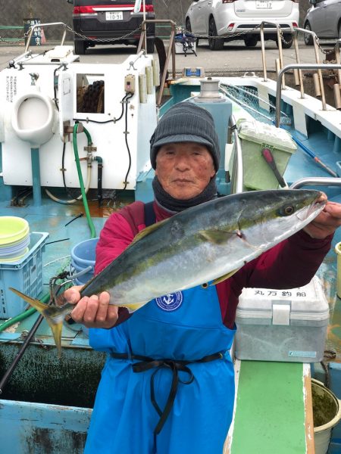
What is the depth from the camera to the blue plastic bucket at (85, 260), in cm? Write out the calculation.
Edges: (85, 240), (80, 284)
Real span across the view ≈ 34.2 cm
Span in pixels = √((85 − 80)² + (284 − 240)²) = 44 px
Focal length ≈ 560 px
Depth = focal length × real span ÷ span in pixels = 560 × 34.2 ÷ 44 = 435.3 cm
